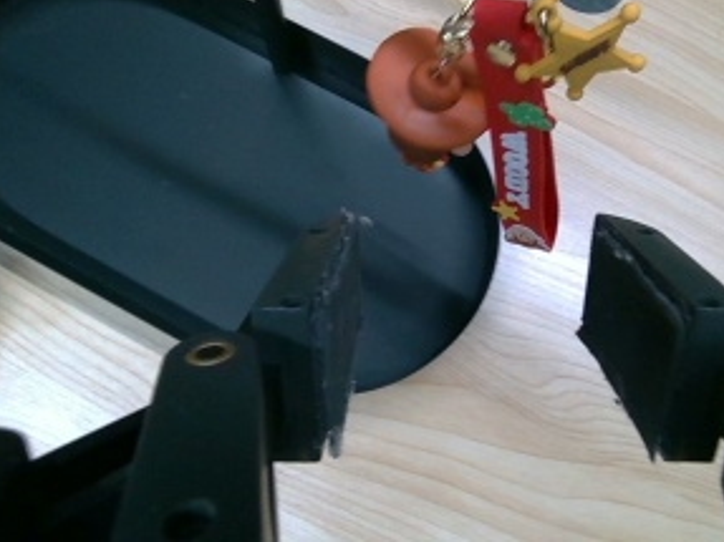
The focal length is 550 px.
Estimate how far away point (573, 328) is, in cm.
27.5
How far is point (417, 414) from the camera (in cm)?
25.8
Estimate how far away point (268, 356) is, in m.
0.076
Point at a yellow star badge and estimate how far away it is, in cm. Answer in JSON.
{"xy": [510, 207], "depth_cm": 18.8}
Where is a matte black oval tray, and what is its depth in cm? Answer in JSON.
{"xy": [109, 132], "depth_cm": 27.3}
